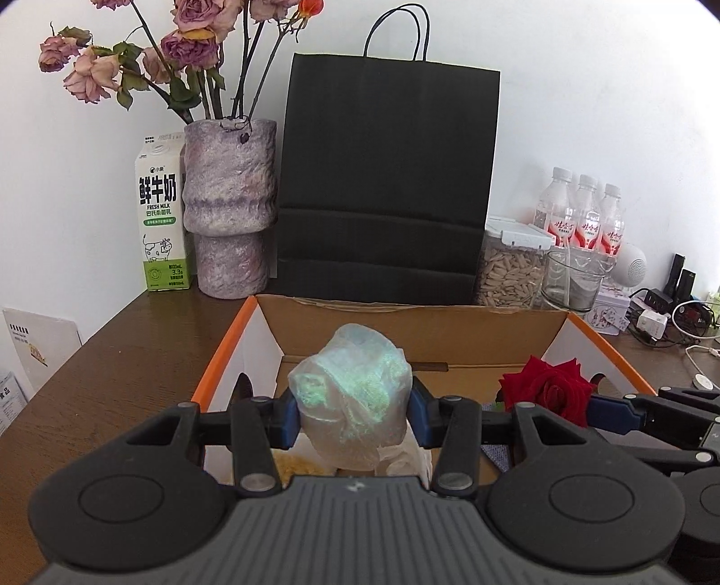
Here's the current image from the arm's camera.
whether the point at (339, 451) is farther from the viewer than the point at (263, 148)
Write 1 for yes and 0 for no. 0
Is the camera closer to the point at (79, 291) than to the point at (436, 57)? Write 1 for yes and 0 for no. 0
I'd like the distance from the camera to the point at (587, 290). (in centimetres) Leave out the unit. 37.1
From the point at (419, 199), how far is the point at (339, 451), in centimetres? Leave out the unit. 32.9
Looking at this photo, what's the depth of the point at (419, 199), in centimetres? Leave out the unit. 38.5
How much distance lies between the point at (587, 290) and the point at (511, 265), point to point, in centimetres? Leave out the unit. 11.4
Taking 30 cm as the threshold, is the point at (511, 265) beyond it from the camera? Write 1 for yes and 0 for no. 1
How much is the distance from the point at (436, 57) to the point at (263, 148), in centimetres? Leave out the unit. 29.4
